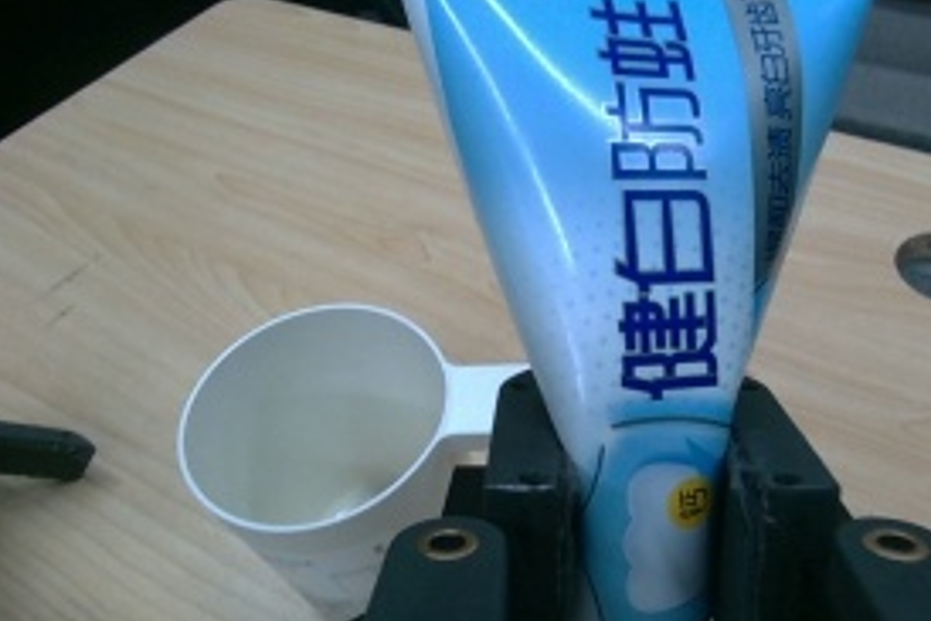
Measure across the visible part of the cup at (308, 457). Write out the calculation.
Actual size ≈ 7.5 cm
Edge pixels: (244, 539), (415, 324)
Size in pixels = √((415 − 244)² + (539 − 324)²) = 275 px
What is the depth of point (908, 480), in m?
0.283
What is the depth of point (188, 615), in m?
0.267
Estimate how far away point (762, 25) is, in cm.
7.8
